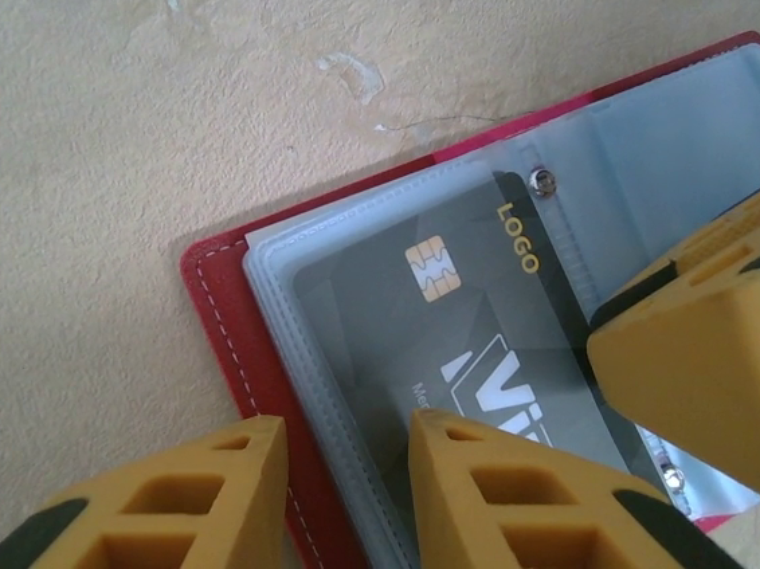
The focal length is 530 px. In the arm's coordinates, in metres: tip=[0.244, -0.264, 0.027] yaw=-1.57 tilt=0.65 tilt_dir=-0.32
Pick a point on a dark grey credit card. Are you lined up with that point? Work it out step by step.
Dark grey credit card: at (453, 302)
Where the gripper would land if it went straight down: (343, 434)
Offset right in the picture: about 0.022 m
Offset up in the picture: about 0.024 m
Picture right, in the arm's axes = (cos(yaw), sin(yaw)) = (cos(-1.57), sin(-1.57)) = (0.001, -1.000)
Picture up, in the arm's axes = (-sin(yaw), cos(yaw)) = (1.000, 0.001)
Move = offset right * picture right + offset up * picture up = 0.022 * (0.001, -1.000) + 0.024 * (1.000, 0.001) = (0.024, -0.022) m
Goal = tip + move = (0.244, -0.264) + (0.024, -0.022) = (0.268, -0.286) m
Length of the move = sqrt(0.024^2 + (-0.022)^2) = 0.033 m
Lined up (within 0.02 m)? 0.033 >= 0.02, so no
